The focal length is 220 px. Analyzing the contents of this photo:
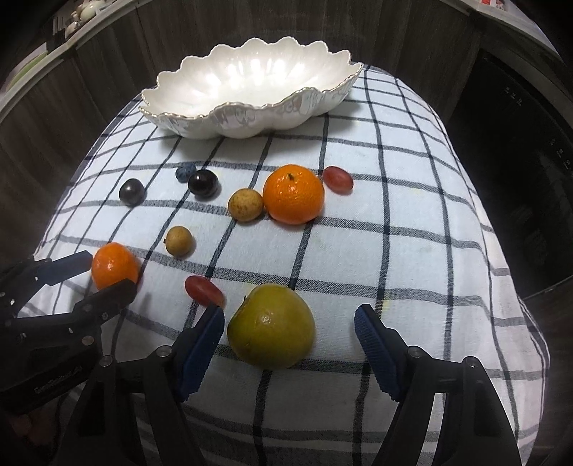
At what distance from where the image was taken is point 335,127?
0.746 ft

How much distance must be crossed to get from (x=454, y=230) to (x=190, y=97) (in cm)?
38.3

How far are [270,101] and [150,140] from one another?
0.568 feet

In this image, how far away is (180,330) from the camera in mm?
137

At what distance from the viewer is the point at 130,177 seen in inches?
8.17

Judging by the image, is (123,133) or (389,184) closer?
(389,184)

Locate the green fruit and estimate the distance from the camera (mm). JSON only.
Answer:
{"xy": [271, 325], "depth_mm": 99}

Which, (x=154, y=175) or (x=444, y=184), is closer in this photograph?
(x=444, y=184)

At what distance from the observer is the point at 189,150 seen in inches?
8.69

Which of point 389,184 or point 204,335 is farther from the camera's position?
point 389,184

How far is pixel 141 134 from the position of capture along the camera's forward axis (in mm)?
245

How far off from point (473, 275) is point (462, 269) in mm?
12

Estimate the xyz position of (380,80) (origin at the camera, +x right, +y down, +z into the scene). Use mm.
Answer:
(166, -302, 293)

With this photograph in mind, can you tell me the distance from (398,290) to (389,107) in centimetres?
26.6

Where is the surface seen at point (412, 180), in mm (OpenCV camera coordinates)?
(121, -66, 187)

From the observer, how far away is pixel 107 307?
0.097 meters

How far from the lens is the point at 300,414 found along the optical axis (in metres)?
0.111

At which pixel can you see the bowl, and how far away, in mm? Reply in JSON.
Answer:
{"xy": [247, 122], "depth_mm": 168}

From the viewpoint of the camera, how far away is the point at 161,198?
19.1cm
